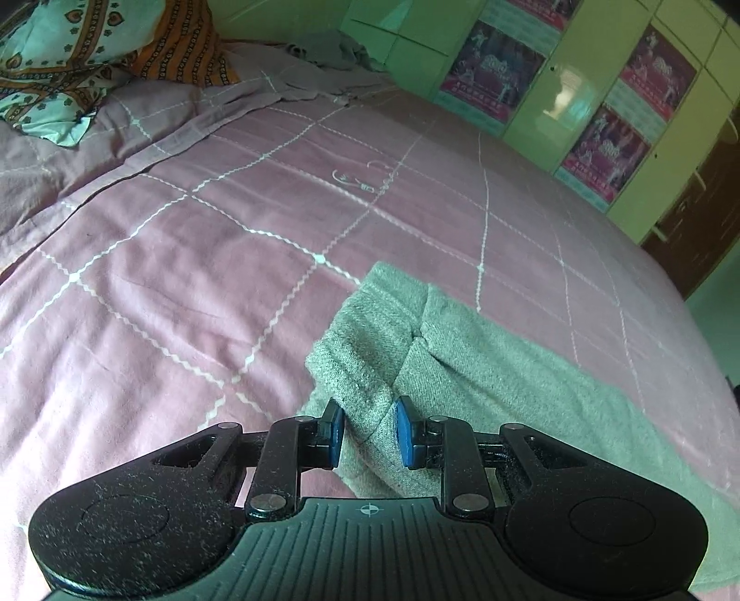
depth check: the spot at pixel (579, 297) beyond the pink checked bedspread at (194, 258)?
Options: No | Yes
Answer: Yes
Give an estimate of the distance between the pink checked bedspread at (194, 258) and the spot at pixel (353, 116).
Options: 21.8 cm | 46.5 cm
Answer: 46.5 cm
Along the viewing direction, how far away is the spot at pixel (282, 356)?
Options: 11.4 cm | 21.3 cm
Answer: 21.3 cm
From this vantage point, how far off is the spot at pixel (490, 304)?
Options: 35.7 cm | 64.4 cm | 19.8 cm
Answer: 35.7 cm
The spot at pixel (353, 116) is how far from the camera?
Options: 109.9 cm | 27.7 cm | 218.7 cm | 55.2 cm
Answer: 55.2 cm
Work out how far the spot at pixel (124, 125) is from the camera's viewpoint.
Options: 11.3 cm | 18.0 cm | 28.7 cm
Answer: 28.7 cm
